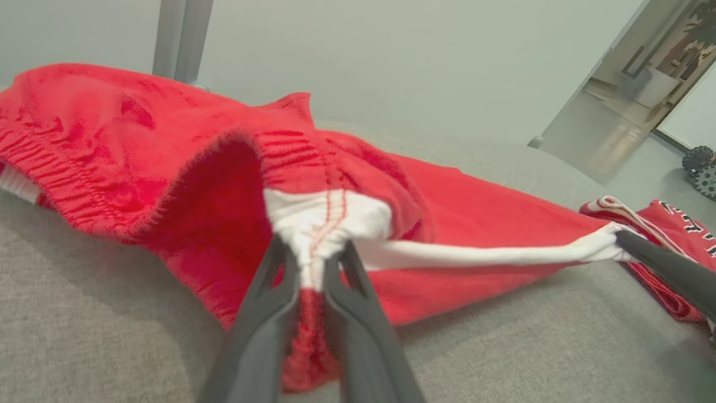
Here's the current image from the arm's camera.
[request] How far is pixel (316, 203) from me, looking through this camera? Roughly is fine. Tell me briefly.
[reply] Measured from the camera, pixel (316, 203) is 10 cm away.
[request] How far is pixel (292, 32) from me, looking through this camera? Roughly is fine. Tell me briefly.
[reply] Measured from the camera, pixel (292, 32) is 64 cm away.
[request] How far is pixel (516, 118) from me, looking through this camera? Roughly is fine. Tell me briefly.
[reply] Measured from the camera, pixel (516, 118) is 109 cm away.
